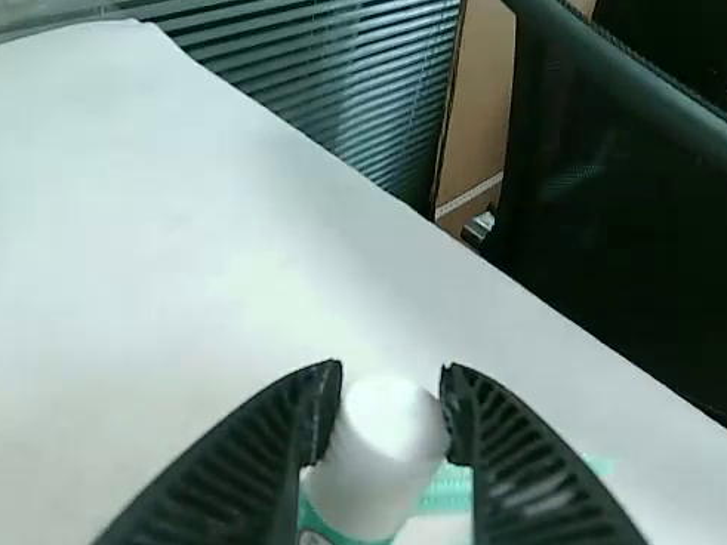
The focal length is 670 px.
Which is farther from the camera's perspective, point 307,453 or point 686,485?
point 686,485

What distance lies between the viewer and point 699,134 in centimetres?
35.3

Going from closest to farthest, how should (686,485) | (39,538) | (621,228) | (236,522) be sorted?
(236,522) < (39,538) < (686,485) < (621,228)

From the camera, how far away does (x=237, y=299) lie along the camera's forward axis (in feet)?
1.496

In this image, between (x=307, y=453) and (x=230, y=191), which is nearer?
(x=307, y=453)

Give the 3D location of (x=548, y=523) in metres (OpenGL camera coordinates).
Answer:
(0.025, -0.033, -0.088)

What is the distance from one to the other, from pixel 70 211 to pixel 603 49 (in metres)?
0.375

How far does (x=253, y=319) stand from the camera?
1.465ft

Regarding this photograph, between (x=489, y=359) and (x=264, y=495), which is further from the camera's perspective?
(x=489, y=359)

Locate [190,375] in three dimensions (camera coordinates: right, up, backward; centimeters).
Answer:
(-10.3, -6.2, -40.8)

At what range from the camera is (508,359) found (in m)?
0.454

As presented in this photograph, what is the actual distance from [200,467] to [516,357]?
38.2 cm

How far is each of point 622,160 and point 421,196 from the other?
101.5 centimetres

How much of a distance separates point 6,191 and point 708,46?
4.680ft

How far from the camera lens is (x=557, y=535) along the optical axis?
86 mm

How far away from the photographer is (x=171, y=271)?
46.5 cm

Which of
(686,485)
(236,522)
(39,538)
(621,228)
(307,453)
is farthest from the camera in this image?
(621,228)

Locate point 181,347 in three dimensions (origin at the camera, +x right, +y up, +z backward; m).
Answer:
(-0.112, -0.046, -0.422)

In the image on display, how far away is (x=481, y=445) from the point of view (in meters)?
0.105

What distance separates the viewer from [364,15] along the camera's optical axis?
40.07 inches

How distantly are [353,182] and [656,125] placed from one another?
261mm

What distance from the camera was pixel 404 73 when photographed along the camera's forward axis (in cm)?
116.9

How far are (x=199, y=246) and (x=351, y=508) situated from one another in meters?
0.380
